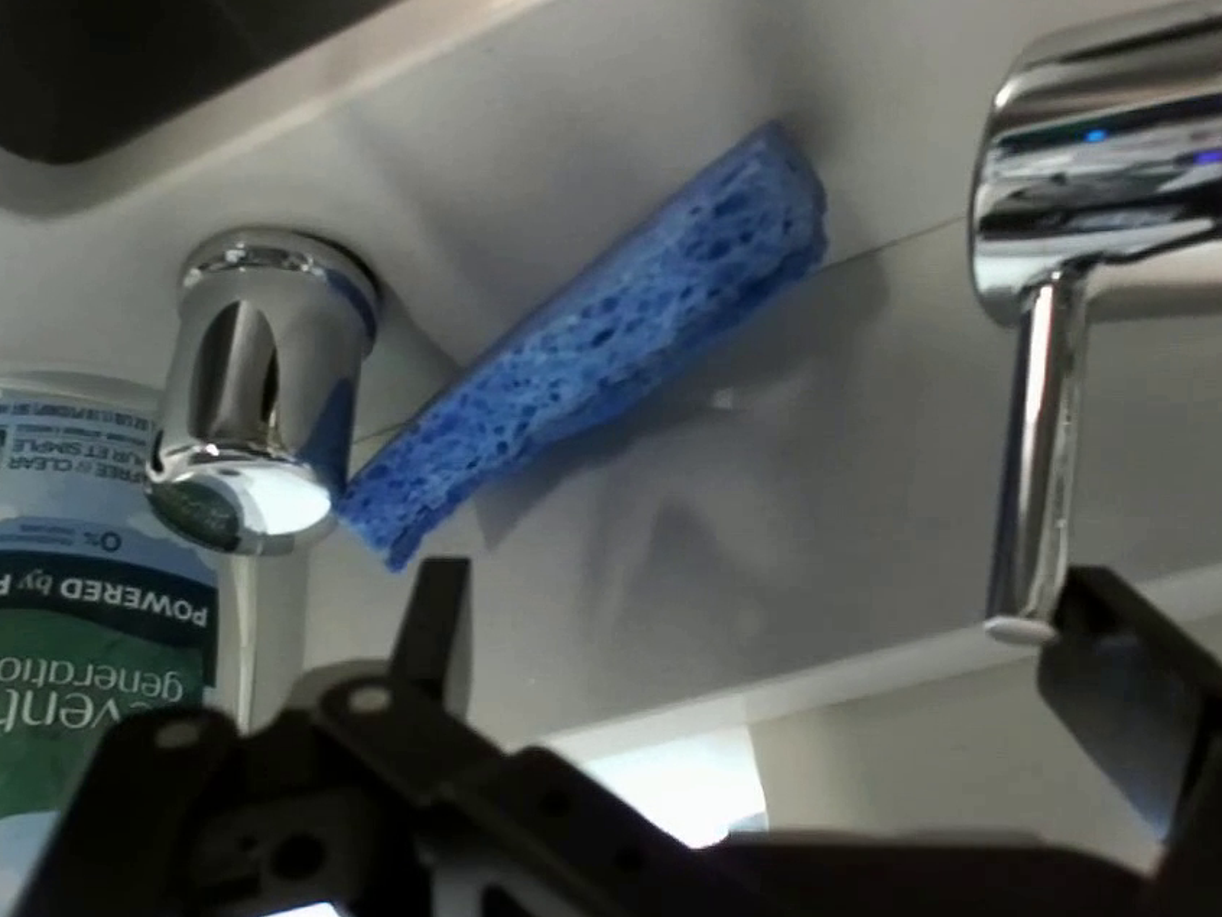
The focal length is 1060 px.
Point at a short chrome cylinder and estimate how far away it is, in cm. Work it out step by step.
Location: (270, 380)
Endpoints: (231, 555), (293, 231)
Span in pixels = sqrt((293 - 231)^2 + (555 - 231)^2) = 330 px
True span: about 7.3 cm
Depth = focal length * true span / span in pixels = 1060 * 7.3 / 330 = 23.4 cm
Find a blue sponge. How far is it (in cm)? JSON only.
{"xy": [604, 337], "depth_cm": 18.5}
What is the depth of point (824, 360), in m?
0.250
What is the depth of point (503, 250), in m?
0.248
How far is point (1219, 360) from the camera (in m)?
0.210
